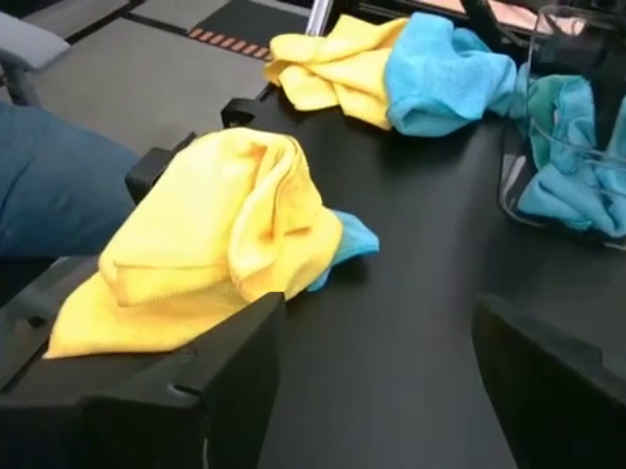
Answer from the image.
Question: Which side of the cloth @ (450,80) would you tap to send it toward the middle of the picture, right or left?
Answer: Right

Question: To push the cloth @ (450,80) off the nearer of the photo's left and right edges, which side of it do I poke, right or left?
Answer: Left

